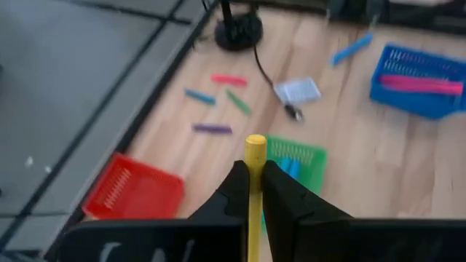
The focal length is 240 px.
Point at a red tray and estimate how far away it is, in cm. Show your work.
Position in the image: (136, 193)
Opposite edges: (97, 182), (174, 213)
Span in the image = √((174 − 97)² + (213 − 182)²) = 83 px
Physical span ≈ 15.5 cm
Depth = focal length × physical span ÷ span in the image = 240 × 15.5 ÷ 83 = 44.8 cm
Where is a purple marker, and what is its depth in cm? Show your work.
Position in the image: (212, 128)
Opposite edges: (192, 126), (231, 130)
Span in the image = √((231 − 192)² + (130 − 126)²) = 39 px
Physical span ≈ 8.7 cm
Depth = focal length × physical span ÷ span in the image = 240 × 8.7 ÷ 39 = 53.5 cm
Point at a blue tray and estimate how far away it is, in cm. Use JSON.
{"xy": [403, 61], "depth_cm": 47.9}
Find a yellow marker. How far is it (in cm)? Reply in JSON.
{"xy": [256, 141], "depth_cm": 9.8}
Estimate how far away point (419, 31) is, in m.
0.55
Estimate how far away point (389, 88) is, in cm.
44.3
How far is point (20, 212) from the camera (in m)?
1.42
